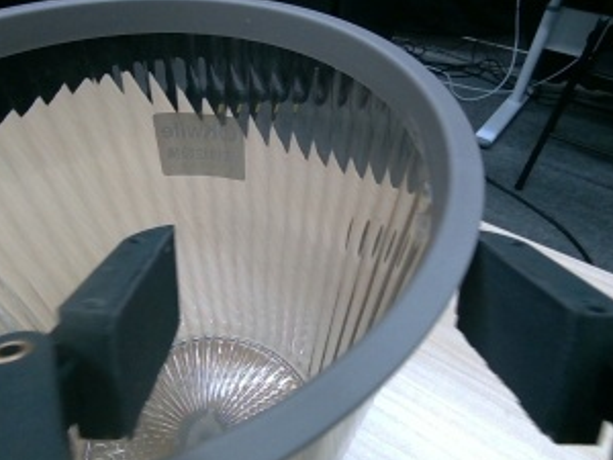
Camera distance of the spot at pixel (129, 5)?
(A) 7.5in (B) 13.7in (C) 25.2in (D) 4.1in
(A) 7.5in
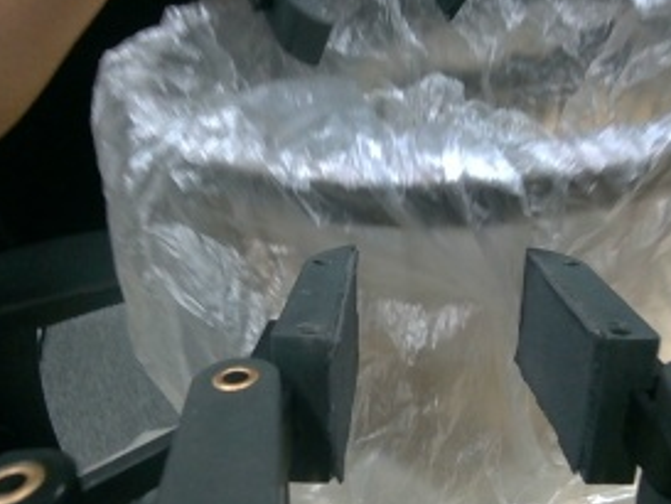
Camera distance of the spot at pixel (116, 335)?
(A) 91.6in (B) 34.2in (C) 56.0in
(C) 56.0in
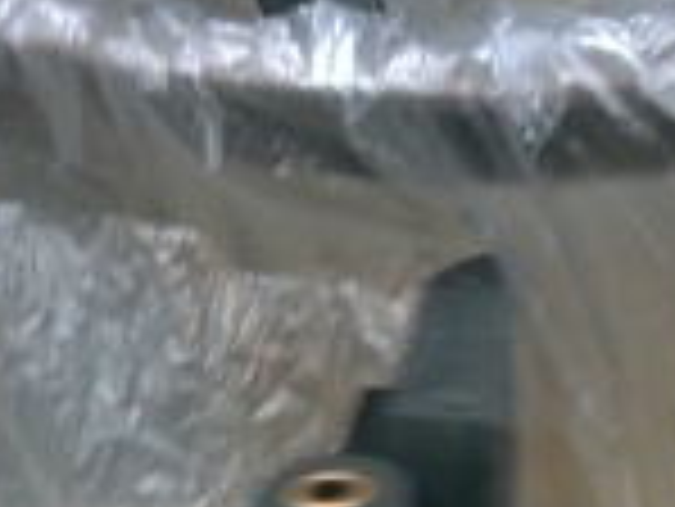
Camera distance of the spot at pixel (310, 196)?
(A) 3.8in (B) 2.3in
(A) 3.8in
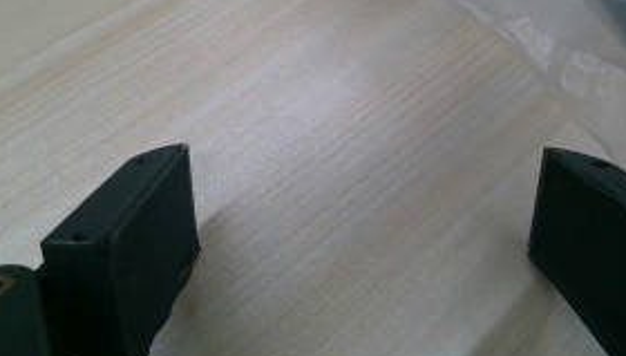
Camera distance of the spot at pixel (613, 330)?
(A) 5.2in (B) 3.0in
(B) 3.0in
